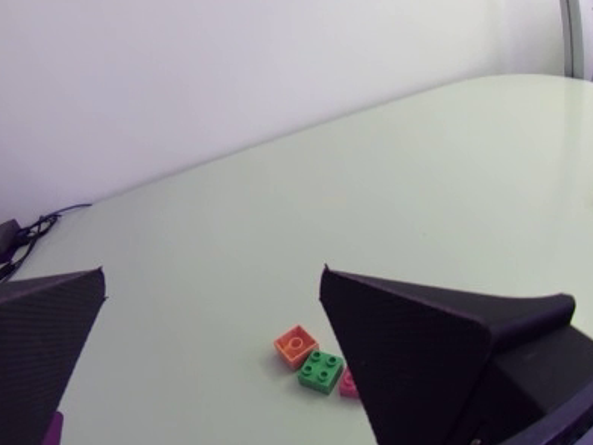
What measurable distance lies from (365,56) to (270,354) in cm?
69.9

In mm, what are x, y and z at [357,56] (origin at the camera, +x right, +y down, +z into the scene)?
(164, -383, 747)

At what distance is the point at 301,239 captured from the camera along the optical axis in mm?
473

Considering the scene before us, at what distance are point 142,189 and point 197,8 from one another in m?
0.425

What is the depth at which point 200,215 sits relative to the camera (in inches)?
22.79

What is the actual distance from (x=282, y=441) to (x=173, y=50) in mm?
692

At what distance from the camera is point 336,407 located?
0.900 feet

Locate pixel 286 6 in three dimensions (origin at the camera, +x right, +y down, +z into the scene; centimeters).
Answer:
(0.3, -45.6, 63.6)

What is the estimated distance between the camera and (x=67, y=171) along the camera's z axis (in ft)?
2.173

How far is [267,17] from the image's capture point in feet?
2.087

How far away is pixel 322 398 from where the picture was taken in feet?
0.933

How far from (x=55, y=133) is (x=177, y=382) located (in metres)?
0.623

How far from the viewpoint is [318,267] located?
16.73 inches

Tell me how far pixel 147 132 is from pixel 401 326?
73.4 cm

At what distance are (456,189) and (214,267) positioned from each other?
1.223 feet

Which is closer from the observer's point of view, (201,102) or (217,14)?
(217,14)

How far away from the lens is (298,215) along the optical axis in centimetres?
52.3

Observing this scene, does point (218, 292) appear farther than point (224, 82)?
No

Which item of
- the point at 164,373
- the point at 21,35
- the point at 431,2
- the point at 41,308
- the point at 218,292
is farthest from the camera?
the point at 431,2

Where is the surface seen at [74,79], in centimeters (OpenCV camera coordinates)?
(-45.4, -30.0, 56.5)

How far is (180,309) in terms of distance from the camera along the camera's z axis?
405mm

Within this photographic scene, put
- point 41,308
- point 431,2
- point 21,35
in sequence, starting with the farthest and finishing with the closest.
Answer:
point 431,2, point 21,35, point 41,308

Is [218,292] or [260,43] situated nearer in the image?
[218,292]
